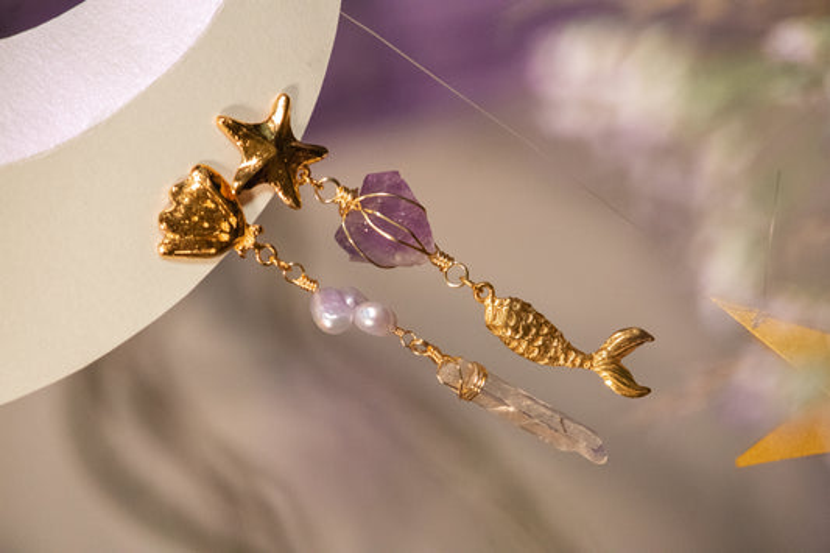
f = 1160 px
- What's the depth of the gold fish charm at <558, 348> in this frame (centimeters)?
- 14.0 cm
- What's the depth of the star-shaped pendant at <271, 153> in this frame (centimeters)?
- 13.9 cm
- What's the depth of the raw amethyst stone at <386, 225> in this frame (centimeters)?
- 14.4 cm
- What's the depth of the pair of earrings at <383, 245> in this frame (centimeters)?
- 14.5 cm
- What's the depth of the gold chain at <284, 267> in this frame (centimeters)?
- 14.6 cm
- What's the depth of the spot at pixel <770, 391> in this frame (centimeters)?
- 15.1 cm
